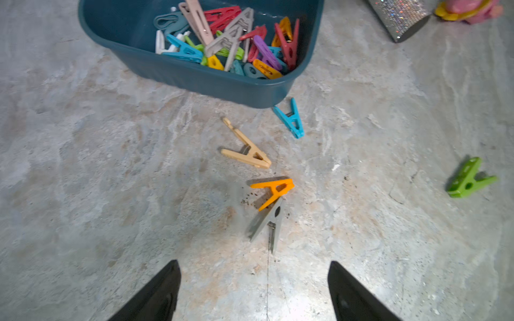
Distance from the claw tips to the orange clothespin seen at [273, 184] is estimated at 0.113m.
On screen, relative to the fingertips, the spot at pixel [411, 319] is lower.
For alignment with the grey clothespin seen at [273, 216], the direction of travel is right.
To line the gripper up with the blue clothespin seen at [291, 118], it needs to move 0.047m right.
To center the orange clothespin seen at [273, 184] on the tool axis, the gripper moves 0.023m right and 0.023m down.
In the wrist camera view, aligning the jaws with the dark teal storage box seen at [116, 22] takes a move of 0.165m left and 0.132m up.
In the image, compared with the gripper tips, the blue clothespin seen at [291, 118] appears higher.
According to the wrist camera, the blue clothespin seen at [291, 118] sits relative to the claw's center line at 0.034m up.
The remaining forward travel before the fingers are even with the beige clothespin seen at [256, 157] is 0.132m.
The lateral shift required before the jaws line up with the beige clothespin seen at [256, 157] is 0.003m right.
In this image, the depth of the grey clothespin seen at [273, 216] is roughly 0.192m.
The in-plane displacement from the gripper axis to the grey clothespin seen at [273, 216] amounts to 0.022m right and 0.047m down.
